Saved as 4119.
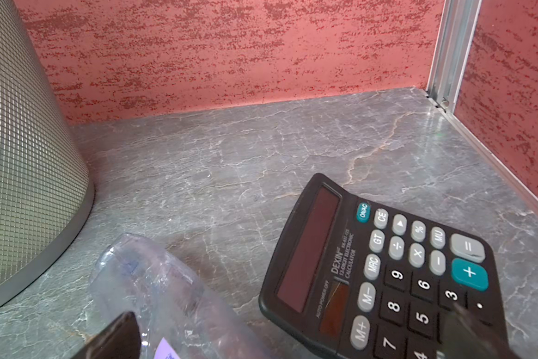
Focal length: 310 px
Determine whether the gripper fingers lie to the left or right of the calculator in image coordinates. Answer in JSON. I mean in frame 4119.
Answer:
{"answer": "left"}
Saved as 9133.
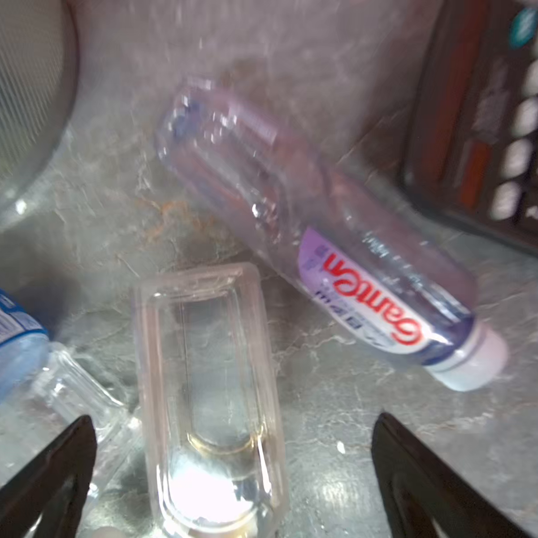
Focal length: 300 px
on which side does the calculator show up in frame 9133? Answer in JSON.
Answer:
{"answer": "right"}
